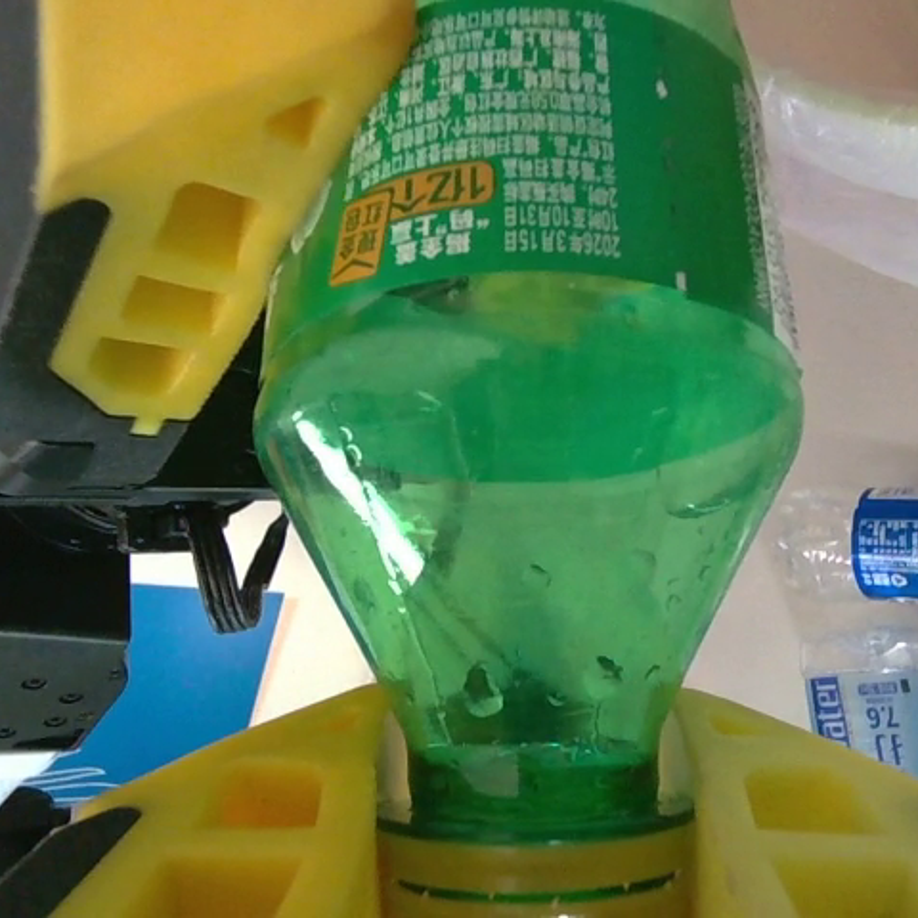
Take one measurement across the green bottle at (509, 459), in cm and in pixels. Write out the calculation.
Actual size: about 5.5 cm
Edges: (261, 459), (792, 459)
Size in pixels = 792 - 261 = 531 px
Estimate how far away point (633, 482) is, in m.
0.069
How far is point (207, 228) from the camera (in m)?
0.080
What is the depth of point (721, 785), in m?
0.071
